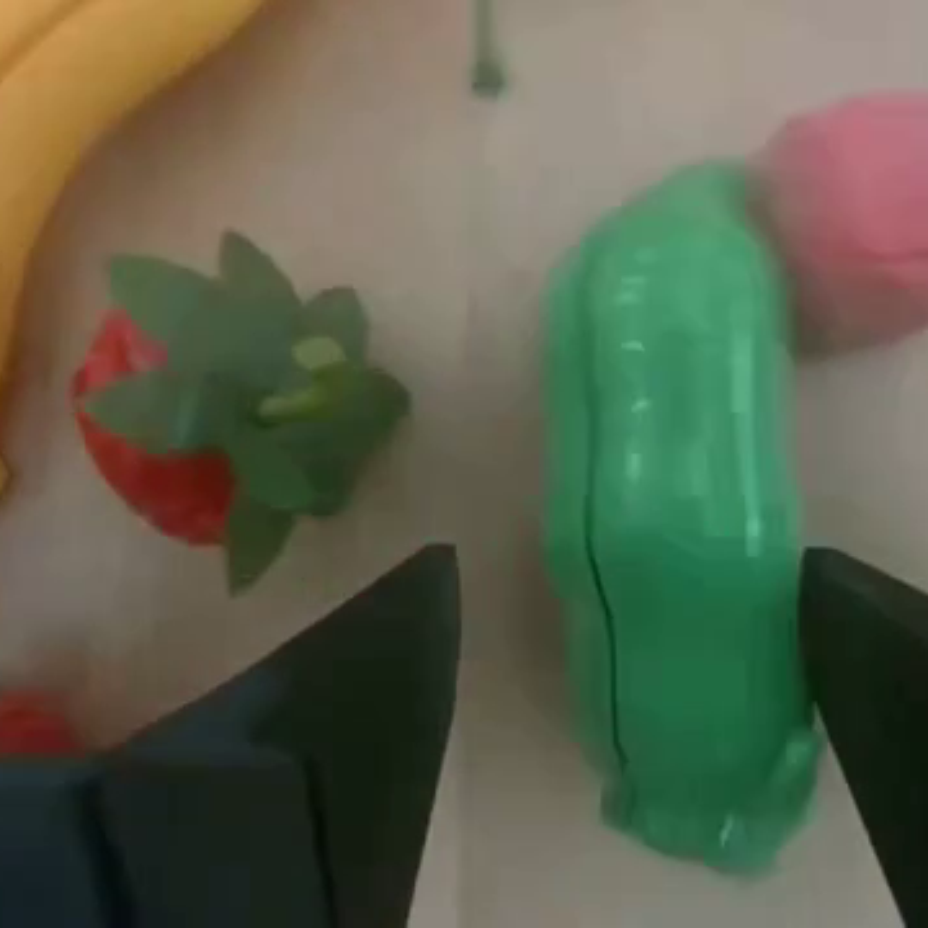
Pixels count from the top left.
To crop this photo so the green pod stays in but the strawberry seen at (238, 411) is cut off, which side should I trim from, left or right?
left

From the camera's view, a person staring at the strawberry seen at (238, 411) hears 'look at the green pod'. Which way do they turn, left or right?
right

